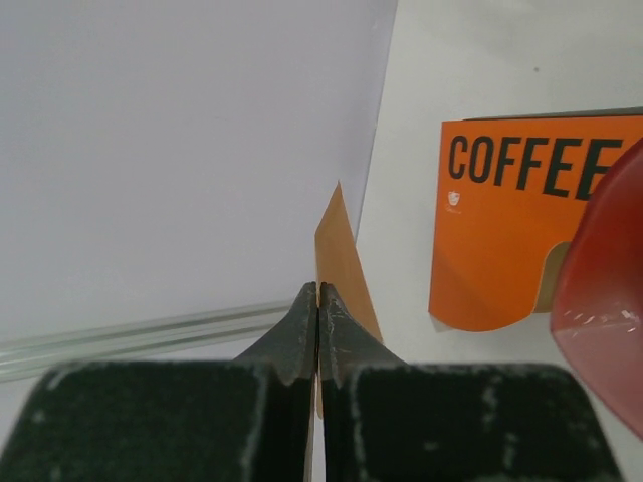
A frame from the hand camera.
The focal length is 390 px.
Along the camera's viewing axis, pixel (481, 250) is 21.0 cm out.
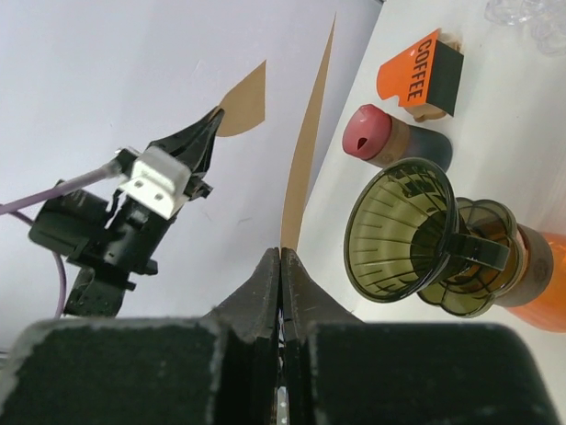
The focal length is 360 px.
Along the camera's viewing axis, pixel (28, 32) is 64.1 cm out.
